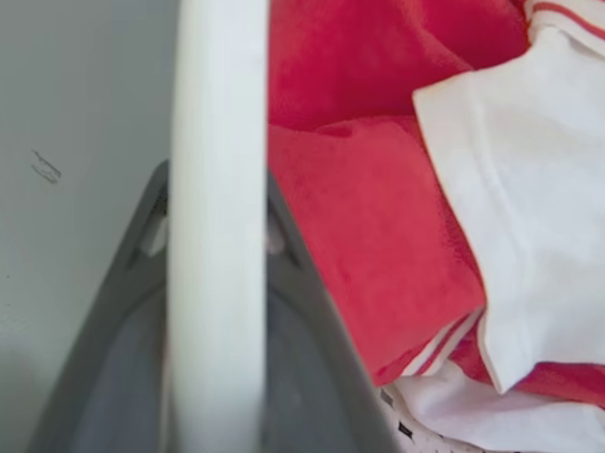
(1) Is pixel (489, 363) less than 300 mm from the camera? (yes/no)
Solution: Yes.
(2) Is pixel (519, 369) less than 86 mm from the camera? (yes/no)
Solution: No.
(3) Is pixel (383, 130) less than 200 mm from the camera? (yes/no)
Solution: Yes.
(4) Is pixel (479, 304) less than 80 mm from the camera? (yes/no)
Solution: No.
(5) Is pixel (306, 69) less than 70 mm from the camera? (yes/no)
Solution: No.
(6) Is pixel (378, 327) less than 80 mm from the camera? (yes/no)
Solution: No.
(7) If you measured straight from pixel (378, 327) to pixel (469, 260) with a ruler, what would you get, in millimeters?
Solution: ~29 mm.
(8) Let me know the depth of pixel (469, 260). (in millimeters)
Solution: ~161 mm.
